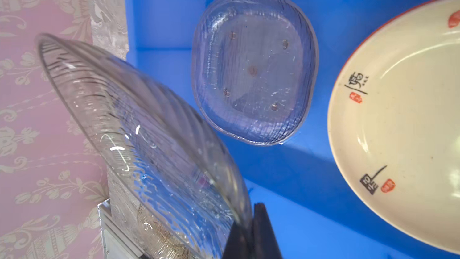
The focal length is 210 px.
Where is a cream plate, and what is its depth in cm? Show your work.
Position in the image: (436, 110)
Opposite edges: (435, 0), (435, 246)
Apparent size = 246 - 0 = 246 px
Real size ≈ 15.3 cm
Distance from the camera = focal length · real size / apparent size = 210 · 15.3 / 246 = 13.1 cm
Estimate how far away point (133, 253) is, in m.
0.53
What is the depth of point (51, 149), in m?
0.49
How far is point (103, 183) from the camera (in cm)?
60.9
